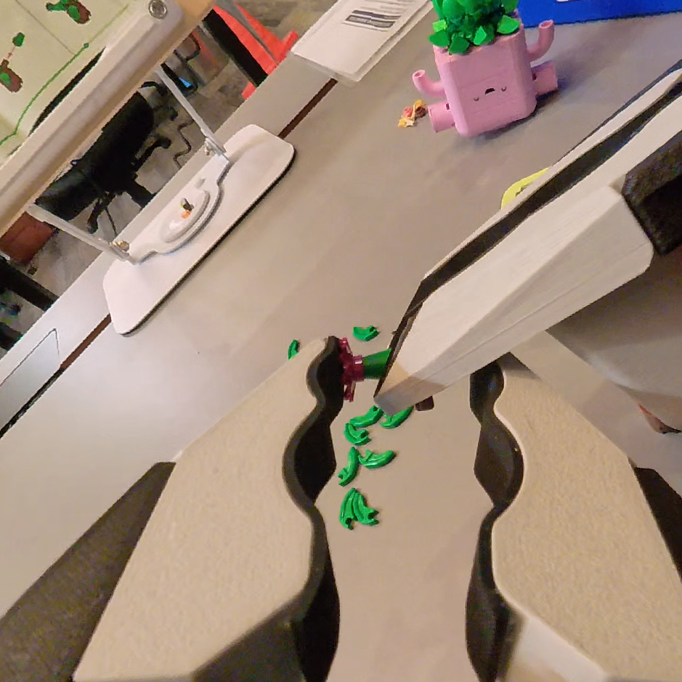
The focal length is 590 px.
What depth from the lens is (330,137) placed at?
509 millimetres

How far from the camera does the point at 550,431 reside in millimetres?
96

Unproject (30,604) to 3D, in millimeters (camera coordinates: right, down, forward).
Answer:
(-37, 33, 73)

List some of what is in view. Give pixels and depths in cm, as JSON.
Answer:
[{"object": "flower", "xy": [348, 366], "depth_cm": 13.5}, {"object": "finished pink pot plant", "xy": [478, 81], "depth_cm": 32.9}, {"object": "stand", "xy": [58, 126], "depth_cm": 43.3}]

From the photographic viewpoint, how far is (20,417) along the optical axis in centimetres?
58.3

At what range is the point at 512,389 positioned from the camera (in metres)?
0.109

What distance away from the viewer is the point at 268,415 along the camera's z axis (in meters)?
0.106

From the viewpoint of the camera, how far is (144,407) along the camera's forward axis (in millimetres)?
439

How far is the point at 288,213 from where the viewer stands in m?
0.477

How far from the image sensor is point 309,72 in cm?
63.0
